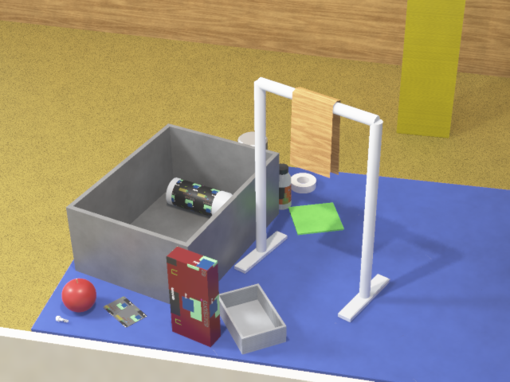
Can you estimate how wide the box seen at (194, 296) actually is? 0.10 meters
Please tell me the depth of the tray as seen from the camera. 1.92 meters
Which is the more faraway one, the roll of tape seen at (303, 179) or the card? the roll of tape
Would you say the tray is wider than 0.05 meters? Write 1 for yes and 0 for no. 1
